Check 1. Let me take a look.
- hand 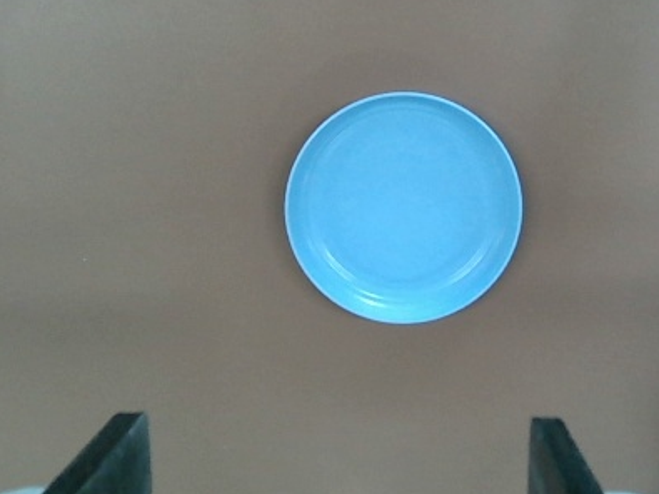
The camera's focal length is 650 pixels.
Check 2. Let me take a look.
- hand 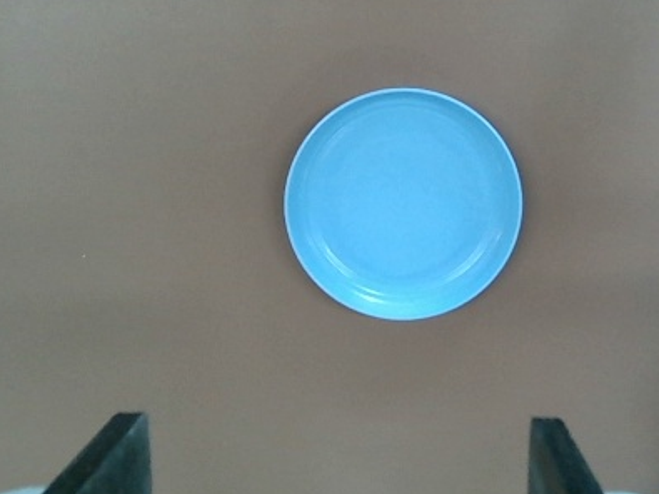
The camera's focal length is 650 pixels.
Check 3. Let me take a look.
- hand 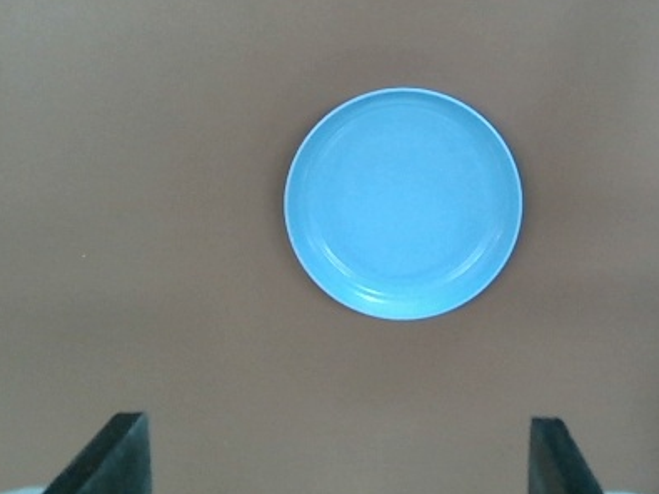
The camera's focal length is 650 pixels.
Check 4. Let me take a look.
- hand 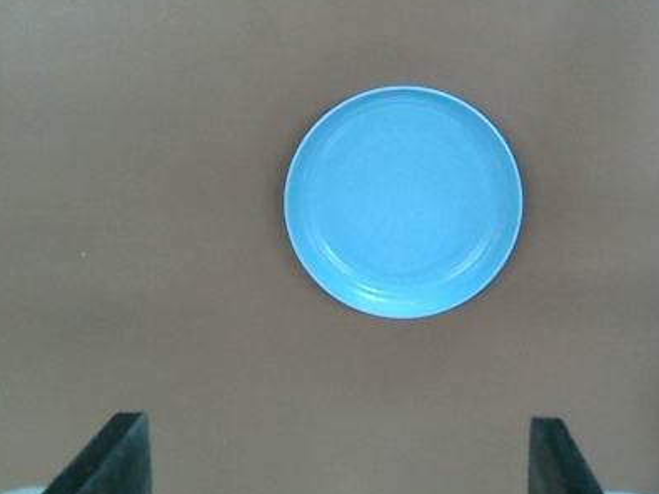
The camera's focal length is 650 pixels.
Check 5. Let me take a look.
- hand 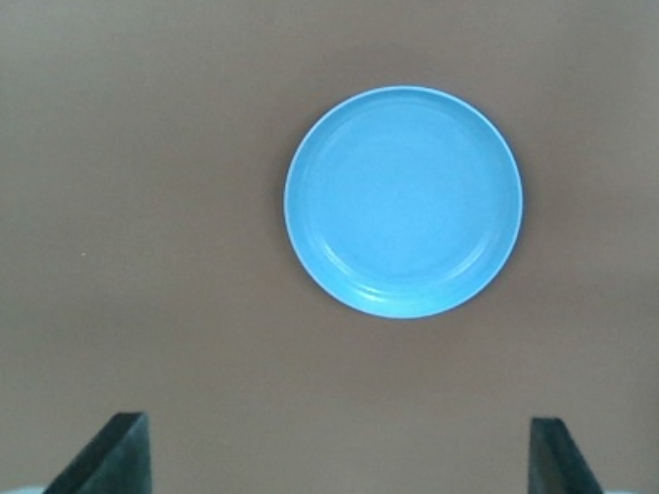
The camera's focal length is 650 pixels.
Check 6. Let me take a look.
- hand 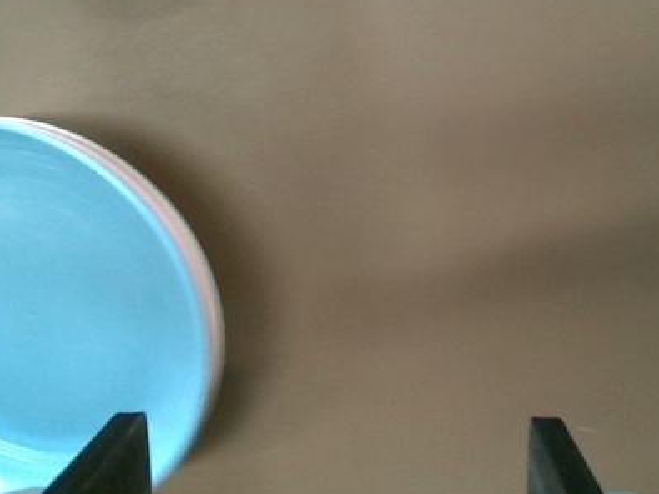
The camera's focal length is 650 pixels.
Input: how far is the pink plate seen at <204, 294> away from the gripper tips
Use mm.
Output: 146 mm.
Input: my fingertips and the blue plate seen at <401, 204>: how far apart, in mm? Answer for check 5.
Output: 395 mm.
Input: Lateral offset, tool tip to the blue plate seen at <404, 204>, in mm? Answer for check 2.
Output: Right 29 mm.
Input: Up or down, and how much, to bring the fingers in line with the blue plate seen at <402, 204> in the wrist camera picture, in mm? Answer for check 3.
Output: Up 9 mm.
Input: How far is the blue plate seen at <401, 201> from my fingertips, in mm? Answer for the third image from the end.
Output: 394 mm.
